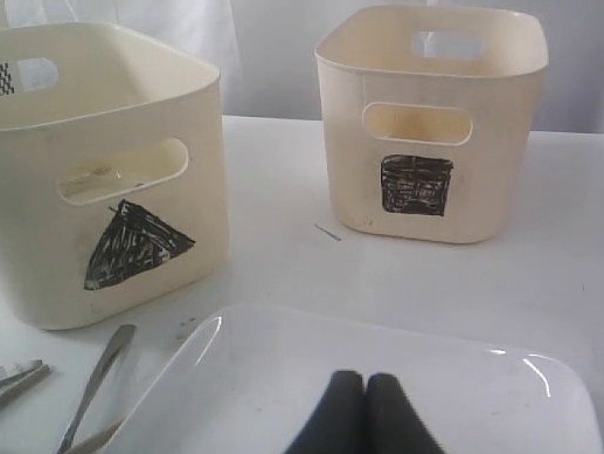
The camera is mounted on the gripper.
**Question:** Operator check: the large white square plate at (483, 398) left or right of TCP?
**Answer:** Right.

**Question:** How much farther forward along the gripper's pointing direction is the large white square plate at (483, 398) than the fingertips? [centimeters]
**Answer:** 21.3 cm.

**Question:** Would the gripper still be short of the fork at (96, 376) after advancing 10 cm in the direction it points? Yes or no?
**Answer:** Yes.

